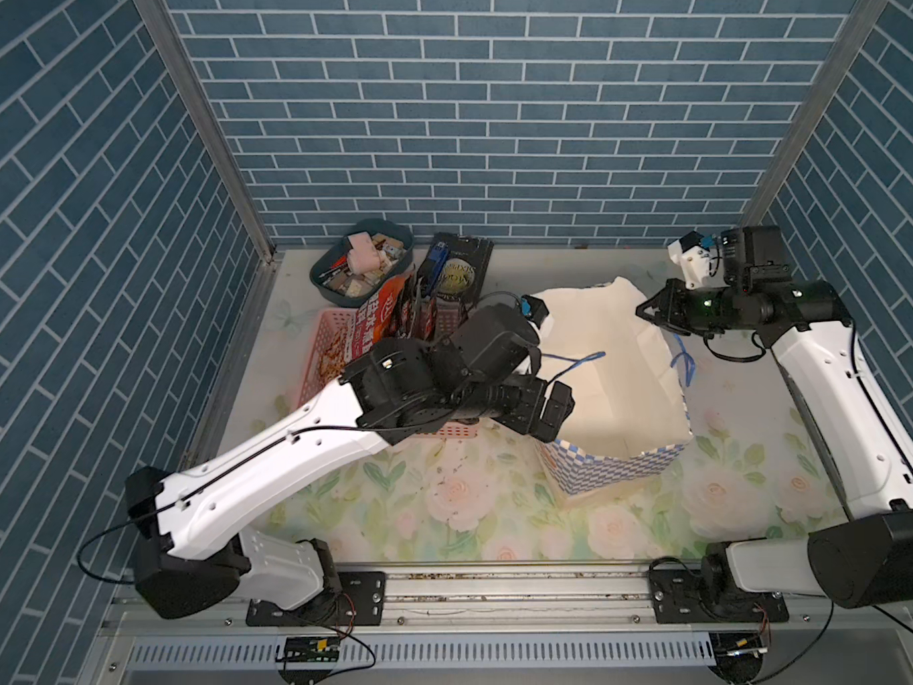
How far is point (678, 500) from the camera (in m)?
0.855
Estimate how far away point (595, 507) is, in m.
0.848
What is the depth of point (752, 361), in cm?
61.5
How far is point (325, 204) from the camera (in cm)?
117.7
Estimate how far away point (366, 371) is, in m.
0.430
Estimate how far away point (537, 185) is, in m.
1.129
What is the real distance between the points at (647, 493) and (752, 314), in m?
0.449
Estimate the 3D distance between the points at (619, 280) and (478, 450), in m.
0.402
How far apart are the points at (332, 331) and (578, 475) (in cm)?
60.2
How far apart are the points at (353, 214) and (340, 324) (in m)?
0.317
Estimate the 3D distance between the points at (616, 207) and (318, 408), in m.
0.946
